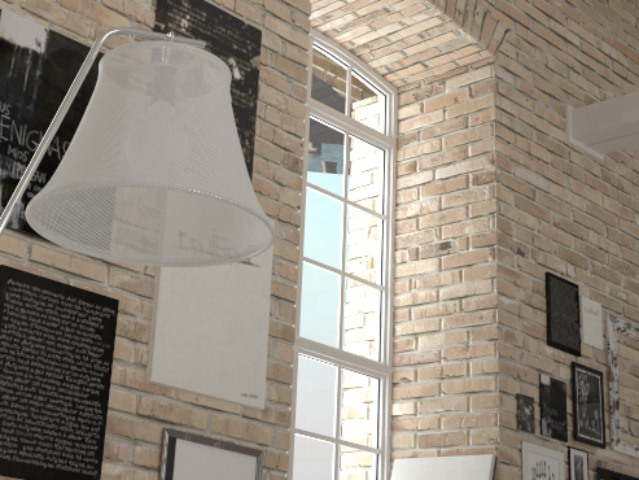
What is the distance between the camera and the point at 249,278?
4637 mm

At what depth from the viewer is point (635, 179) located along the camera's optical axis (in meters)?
7.33

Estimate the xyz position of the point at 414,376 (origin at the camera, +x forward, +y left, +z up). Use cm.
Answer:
(619, -48, -71)

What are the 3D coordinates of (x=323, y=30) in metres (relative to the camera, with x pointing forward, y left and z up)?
(6.35, -0.02, 1.14)

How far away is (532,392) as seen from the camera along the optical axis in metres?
6.04

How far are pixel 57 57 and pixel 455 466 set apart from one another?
2920 mm

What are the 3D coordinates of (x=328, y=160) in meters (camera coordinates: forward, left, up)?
(6.31, -0.04, 0.43)

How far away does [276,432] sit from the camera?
4634 millimetres

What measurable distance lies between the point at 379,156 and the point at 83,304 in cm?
297

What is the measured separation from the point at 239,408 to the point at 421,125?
264cm

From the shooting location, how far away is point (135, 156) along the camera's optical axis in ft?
6.23

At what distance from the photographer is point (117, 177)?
1.86m

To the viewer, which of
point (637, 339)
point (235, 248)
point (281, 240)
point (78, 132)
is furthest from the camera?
point (637, 339)

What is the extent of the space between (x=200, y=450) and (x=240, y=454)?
0.21 m

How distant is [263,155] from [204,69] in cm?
282

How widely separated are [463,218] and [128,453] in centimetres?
275

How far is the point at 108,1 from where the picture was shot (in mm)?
4367

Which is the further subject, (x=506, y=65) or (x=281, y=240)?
(x=506, y=65)

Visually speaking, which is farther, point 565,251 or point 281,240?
point 565,251

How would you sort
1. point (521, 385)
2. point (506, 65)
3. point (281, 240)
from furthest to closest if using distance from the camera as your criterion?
point (506, 65) → point (521, 385) → point (281, 240)

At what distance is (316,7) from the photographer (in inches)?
240

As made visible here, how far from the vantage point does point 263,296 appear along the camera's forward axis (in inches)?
184

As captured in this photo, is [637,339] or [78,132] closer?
[78,132]
